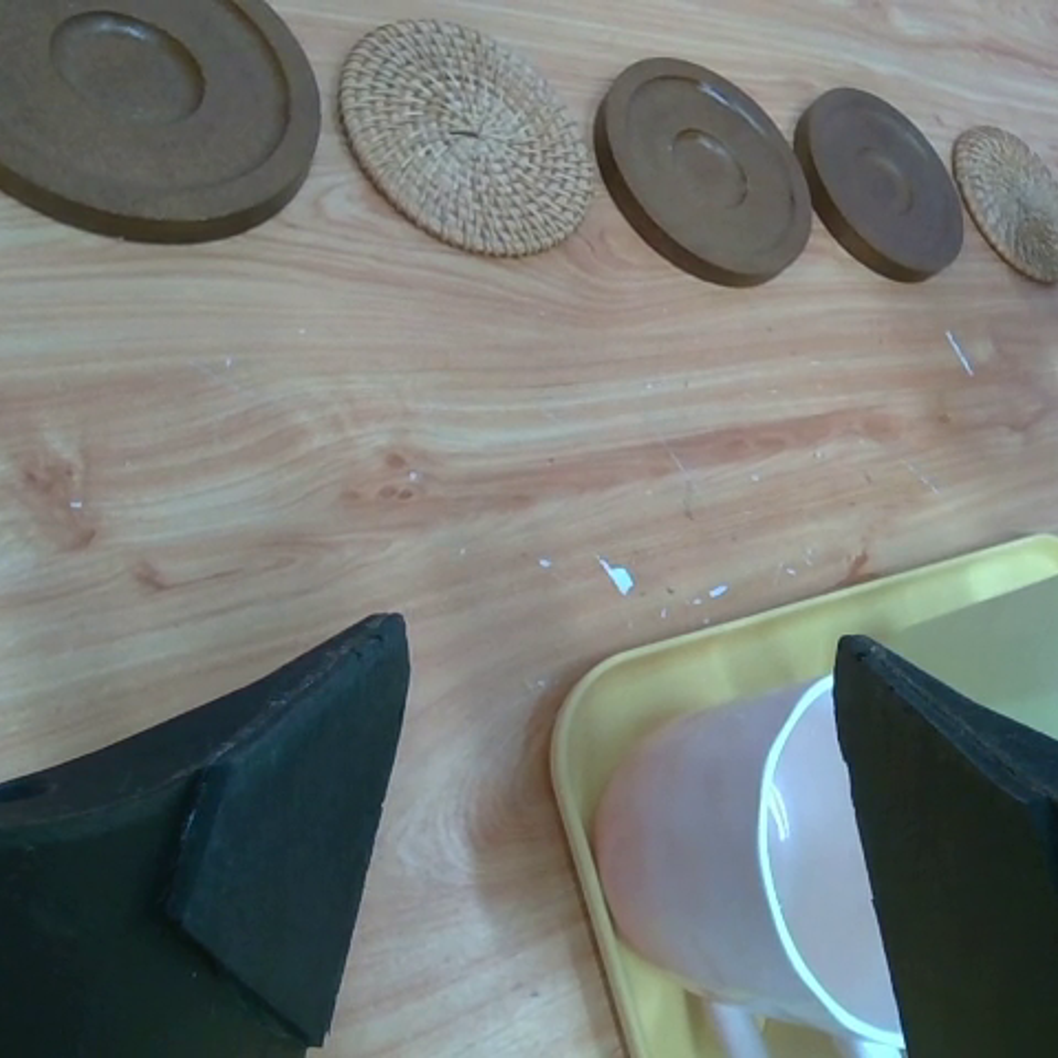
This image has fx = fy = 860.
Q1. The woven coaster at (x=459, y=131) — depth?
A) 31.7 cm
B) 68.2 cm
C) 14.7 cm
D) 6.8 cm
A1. A

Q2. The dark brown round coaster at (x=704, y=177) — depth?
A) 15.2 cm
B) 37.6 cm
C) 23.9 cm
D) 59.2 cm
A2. B

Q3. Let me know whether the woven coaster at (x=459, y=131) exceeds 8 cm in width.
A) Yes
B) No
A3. A

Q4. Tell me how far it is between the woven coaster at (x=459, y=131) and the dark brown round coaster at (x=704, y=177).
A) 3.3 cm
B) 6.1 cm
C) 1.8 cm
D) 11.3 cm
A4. D

